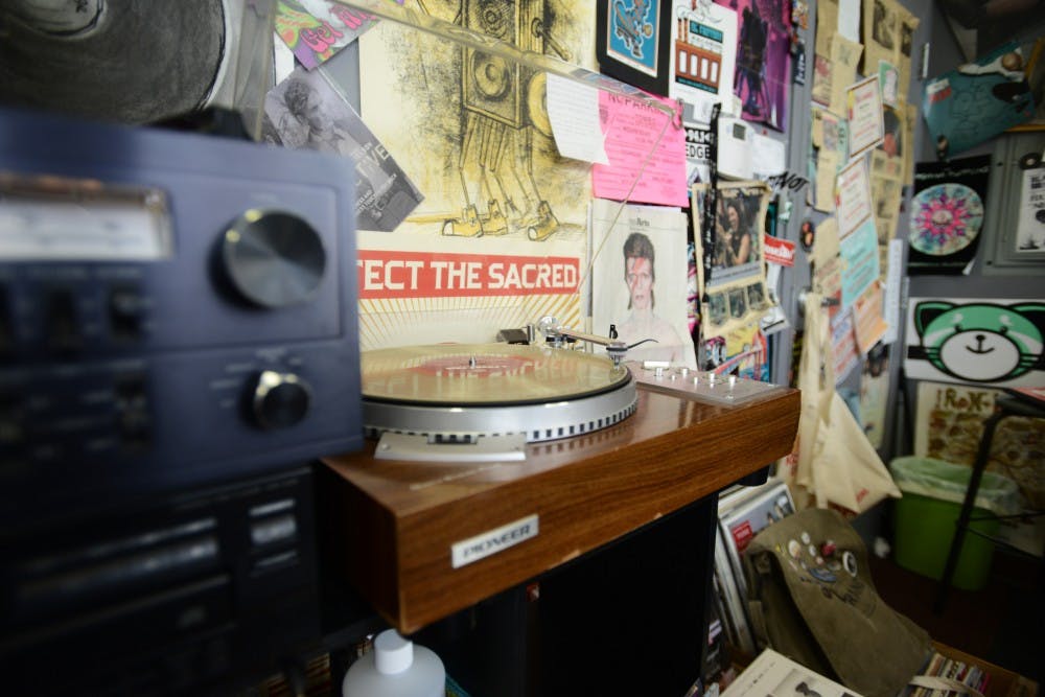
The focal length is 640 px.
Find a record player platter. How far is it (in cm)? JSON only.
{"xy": [491, 392], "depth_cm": 66.0}
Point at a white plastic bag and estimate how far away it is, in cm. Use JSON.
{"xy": [832, 435], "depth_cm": 169.2}
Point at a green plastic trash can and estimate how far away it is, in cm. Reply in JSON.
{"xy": [942, 518], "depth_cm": 203.0}
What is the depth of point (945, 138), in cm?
229.1
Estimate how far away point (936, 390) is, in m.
2.378
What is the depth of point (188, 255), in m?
0.482
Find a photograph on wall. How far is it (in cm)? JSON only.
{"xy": [642, 280], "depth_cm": 125.4}
